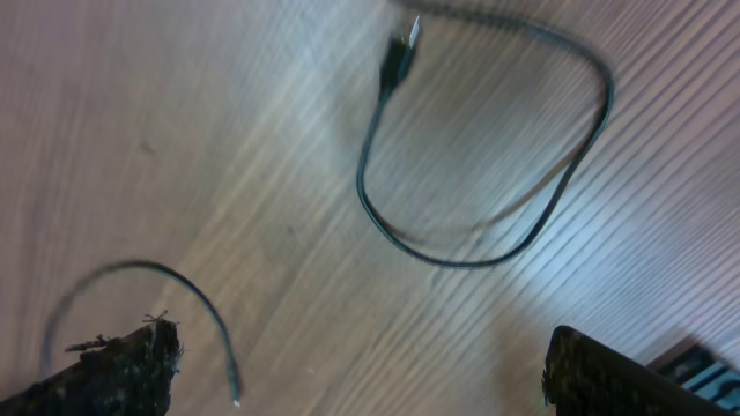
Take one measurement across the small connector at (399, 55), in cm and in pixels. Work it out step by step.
True size ≈ 4.0 cm
Opposite edges: (387, 93), (410, 24)
Apparent size = √((410 − 387)² + (93 − 24)²) = 73 px
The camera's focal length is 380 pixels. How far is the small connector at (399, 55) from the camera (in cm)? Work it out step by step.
Distance from the camera = focal length × true size ÷ apparent size = 380 × 4.0 ÷ 73 = 20.8 cm
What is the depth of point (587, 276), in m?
0.272
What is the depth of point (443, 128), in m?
0.236
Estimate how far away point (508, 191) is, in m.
0.250
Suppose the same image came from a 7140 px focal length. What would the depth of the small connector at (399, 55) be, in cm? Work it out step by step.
Distance from the camera = focal length × true size ÷ apparent size = 7140 × 4.0 ÷ 73 = 391.2 cm
